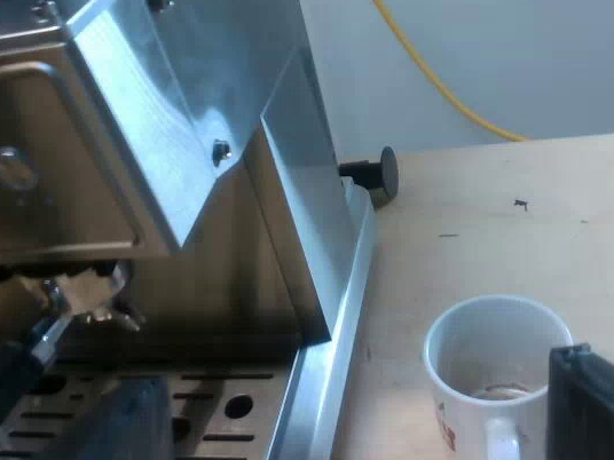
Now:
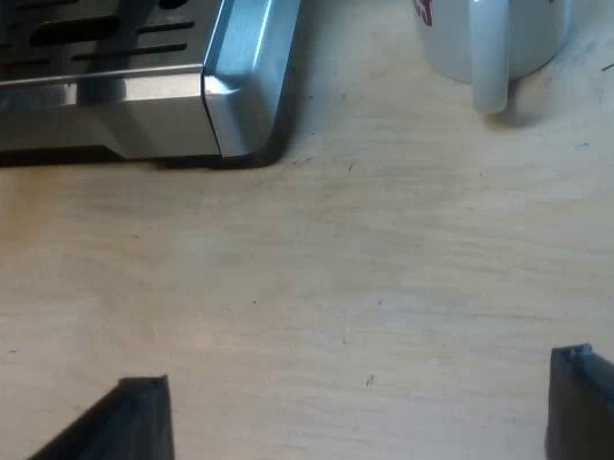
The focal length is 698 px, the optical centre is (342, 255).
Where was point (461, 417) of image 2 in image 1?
out of view
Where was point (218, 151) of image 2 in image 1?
out of view
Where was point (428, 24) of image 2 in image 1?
[453, 449]
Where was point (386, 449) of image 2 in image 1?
out of view
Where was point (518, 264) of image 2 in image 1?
out of view
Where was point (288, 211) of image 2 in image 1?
out of view
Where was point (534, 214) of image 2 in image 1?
out of view
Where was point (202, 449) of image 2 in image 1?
out of view
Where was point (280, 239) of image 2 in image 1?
out of view
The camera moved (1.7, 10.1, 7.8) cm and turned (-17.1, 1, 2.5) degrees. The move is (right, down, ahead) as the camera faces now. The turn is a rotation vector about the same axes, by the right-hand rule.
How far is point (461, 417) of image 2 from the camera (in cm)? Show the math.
Match in image 1: out of view, so can't triangulate
Depth by eye ≈ 28.0 cm
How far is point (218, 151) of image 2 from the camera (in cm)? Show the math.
Match in image 1: out of view, so can't triangulate
Depth by eye ≈ 36.1 cm
